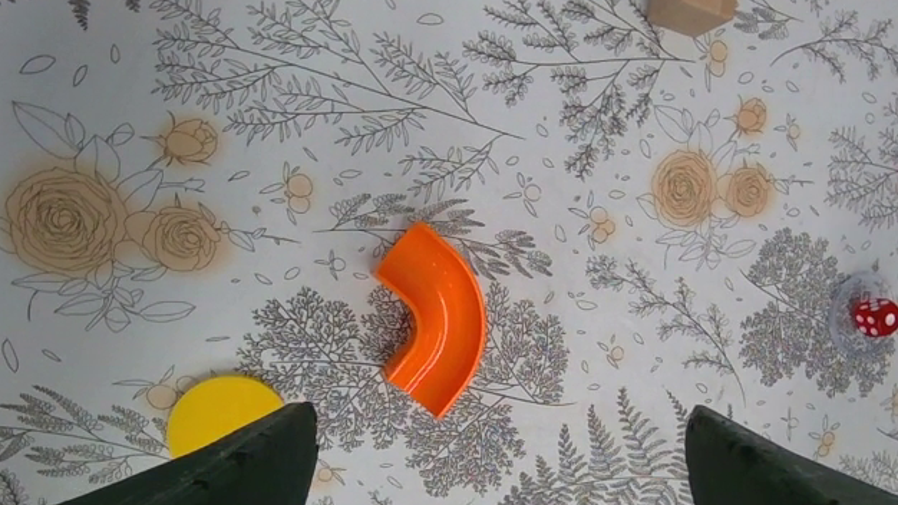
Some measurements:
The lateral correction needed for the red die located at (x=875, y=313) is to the right.
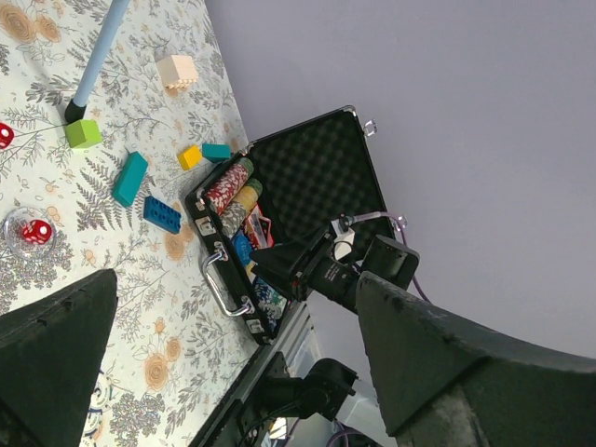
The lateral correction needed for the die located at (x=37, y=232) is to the left.
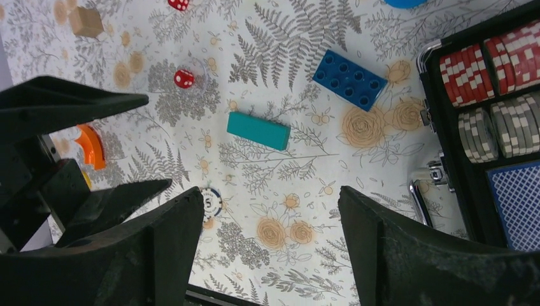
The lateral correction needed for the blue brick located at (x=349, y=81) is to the right.
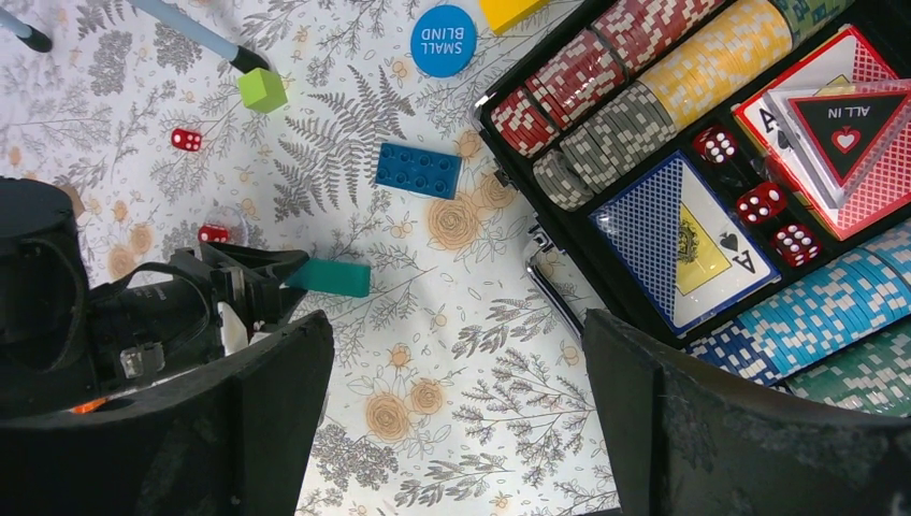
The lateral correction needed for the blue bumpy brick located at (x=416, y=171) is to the left.
